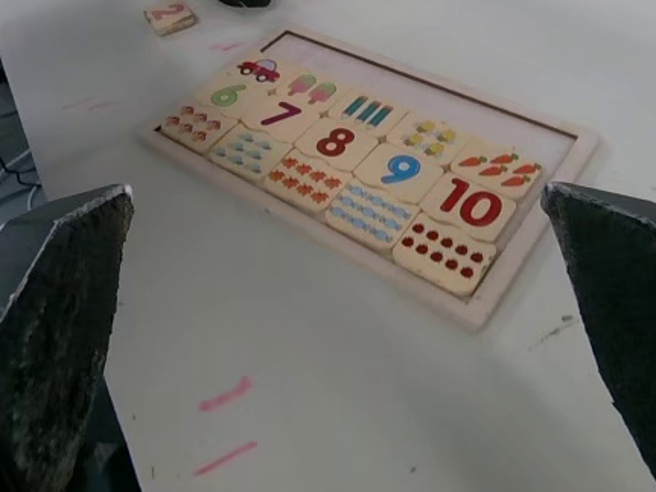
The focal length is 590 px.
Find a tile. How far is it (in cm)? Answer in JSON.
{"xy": [431, 249], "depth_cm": 24.2}
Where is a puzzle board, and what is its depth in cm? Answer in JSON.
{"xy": [414, 172], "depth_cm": 27.3}
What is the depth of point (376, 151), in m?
0.286
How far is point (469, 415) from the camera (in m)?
0.195
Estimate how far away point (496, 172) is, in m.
0.268
